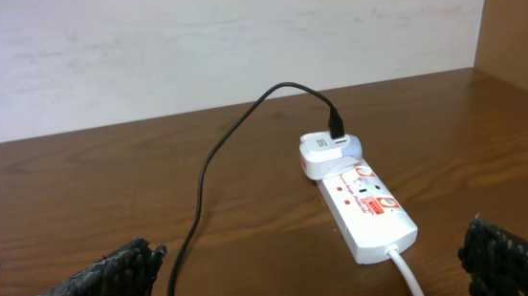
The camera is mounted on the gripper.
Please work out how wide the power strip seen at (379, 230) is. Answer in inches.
2.6 in
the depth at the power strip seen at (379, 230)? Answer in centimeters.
28.6 cm
